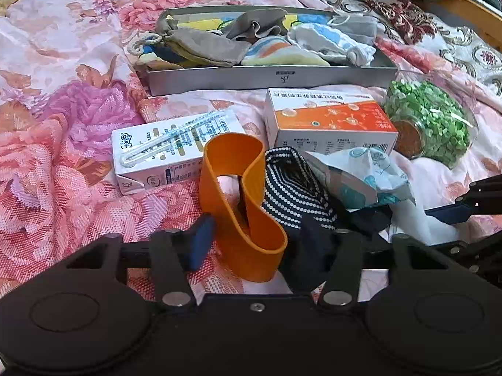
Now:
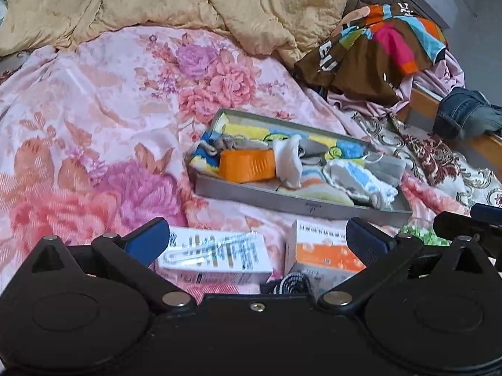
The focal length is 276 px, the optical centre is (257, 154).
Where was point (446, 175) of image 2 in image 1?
[423, 34]
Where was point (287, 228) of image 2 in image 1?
[261, 103]
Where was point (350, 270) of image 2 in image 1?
[346, 129]
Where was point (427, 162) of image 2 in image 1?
[400, 23]
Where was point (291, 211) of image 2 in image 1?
[262, 87]
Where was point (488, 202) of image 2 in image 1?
[474, 59]
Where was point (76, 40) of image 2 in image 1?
[4, 5]
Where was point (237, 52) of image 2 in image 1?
out of view
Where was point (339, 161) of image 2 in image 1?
[303, 24]
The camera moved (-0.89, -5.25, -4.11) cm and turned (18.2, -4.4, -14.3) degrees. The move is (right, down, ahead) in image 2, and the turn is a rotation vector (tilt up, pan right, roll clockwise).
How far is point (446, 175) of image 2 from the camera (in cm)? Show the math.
In image 1: (423, 34)
Lens distortion: too large to triangulate
Depth ≈ 50.1 cm
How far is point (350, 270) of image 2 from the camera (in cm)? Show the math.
In image 1: (346, 129)
Lens distortion: too large to triangulate
Depth ≈ 27.4 cm
